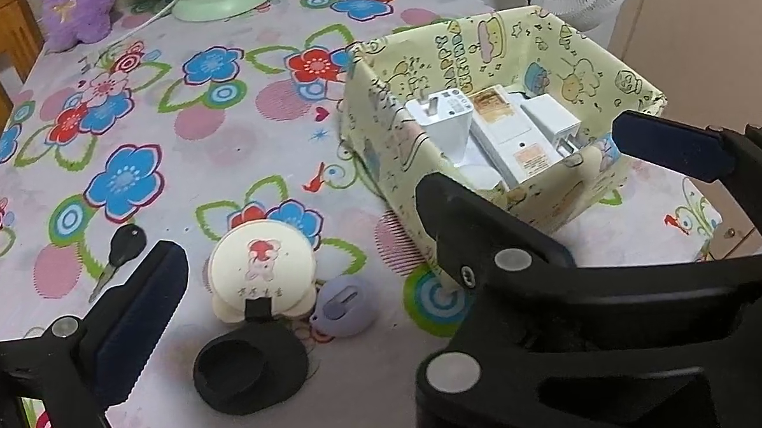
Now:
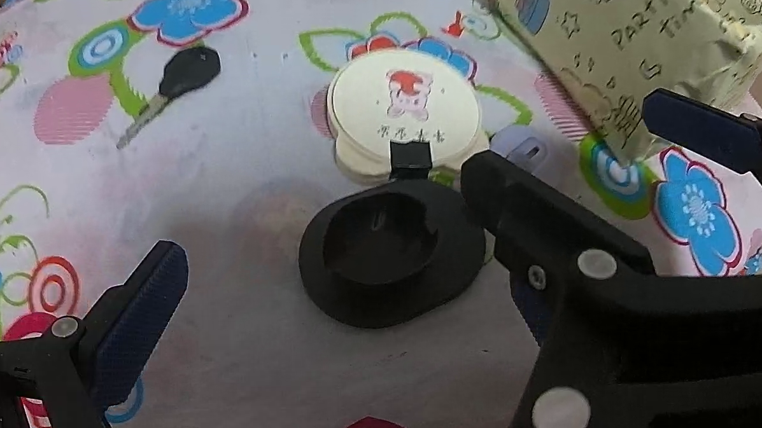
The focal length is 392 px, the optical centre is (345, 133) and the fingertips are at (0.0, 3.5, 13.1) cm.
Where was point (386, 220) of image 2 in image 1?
[239, 353]
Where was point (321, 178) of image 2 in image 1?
[206, 324]
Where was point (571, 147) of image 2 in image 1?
[396, 282]
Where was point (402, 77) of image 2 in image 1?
[258, 246]
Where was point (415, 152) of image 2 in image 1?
[261, 305]
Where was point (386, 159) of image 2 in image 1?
[242, 312]
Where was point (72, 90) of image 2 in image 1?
[55, 256]
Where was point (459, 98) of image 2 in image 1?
[298, 259]
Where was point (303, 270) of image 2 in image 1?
[195, 381]
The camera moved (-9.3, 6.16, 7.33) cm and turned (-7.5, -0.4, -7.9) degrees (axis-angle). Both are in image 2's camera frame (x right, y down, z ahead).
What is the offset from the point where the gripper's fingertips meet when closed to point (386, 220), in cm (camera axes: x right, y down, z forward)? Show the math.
In image 1: (239, 353)
Lens distortion: too large to triangulate
Depth ≈ 14.4 cm
Right of the camera = (x − centre x) × depth ÷ focal length = (386 − 345) × 14.4 ÷ 392 = 1.5 cm
Down from the camera = (y − centre y) × depth ÷ focal length = (220 − 133) × 14.4 ÷ 392 = 3.2 cm
Offset = (right, down, depth) − fingertips = (1.5, 3.2, 14.4) − (0.0, 3.5, 13.1) = (1.5, -0.3, 1.3) cm
Is that point where the fingertips would close? maybe
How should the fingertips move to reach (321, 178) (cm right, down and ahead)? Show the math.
In image 1: (206, 324)
Lens distortion: too large to triangulate
Depth ≈ 16.3 cm
Right of the camera = (x − centre x) × depth ÷ focal length = (321 − 345) × 16.3 ÷ 392 = -1.0 cm
Down from the camera = (y − centre y) × depth ÷ focal length = (178 − 133) × 16.3 ÷ 392 = 1.9 cm
Offset = (right, down, depth) − fingertips = (-1.0, 1.9, 16.3) − (0.0, 3.5, 13.1) = (-1.0, -1.6, 3.2) cm
Is that point where the fingertips would close? no
